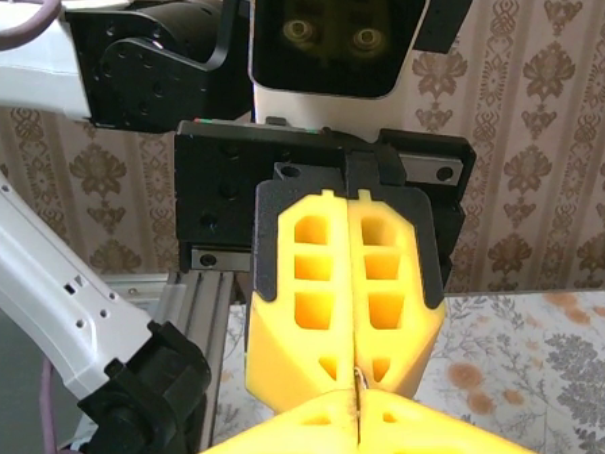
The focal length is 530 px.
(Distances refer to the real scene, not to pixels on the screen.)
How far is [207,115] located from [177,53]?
30 millimetres

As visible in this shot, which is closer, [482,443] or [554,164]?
[482,443]

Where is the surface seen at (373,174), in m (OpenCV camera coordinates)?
(0.022, -0.016, 0.158)

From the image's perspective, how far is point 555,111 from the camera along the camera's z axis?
0.658 meters

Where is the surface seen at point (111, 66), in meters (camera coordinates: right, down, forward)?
(-0.088, -0.074, 0.251)

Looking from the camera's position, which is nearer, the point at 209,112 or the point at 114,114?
the point at 209,112

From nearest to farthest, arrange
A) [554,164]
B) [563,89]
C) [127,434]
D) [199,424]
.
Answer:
[127,434] → [199,424] → [563,89] → [554,164]

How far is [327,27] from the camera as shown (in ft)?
0.440

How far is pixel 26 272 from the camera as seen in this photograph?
0.379m

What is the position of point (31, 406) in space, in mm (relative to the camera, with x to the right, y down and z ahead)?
(-273, 181, 560)

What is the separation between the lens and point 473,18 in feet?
1.967

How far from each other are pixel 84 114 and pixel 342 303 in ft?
0.671

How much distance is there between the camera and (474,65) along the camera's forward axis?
0.627 meters

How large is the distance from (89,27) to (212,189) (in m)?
0.135

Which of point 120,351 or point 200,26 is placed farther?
point 120,351

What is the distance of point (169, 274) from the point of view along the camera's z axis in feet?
2.473

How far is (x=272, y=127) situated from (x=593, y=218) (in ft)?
2.361

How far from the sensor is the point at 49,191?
2.281 ft

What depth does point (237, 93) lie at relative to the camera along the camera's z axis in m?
0.258

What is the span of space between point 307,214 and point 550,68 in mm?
607

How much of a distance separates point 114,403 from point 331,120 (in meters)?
0.302

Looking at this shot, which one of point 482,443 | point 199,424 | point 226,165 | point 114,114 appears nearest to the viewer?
point 482,443

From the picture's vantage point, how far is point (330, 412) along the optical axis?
0.271 ft
